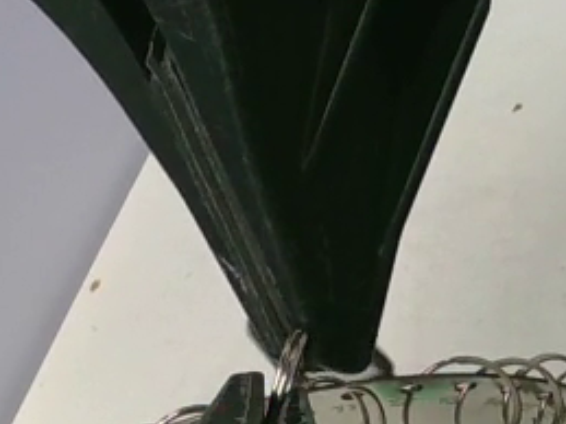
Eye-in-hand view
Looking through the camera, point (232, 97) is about 0.140 metres away.
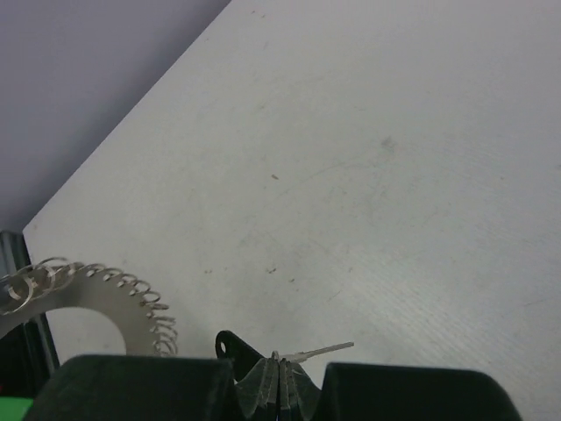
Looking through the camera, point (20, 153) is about 0.587 metres away.
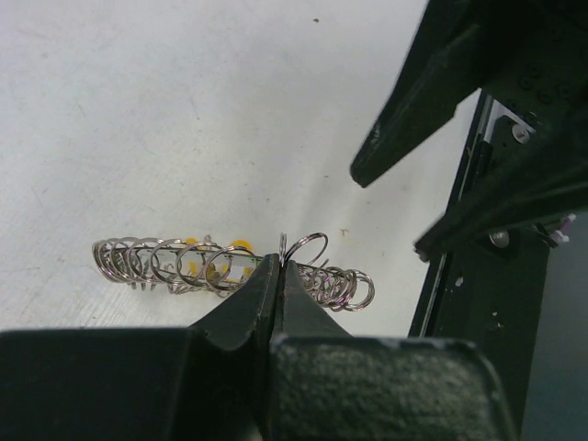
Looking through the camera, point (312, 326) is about 0.080 metres away.
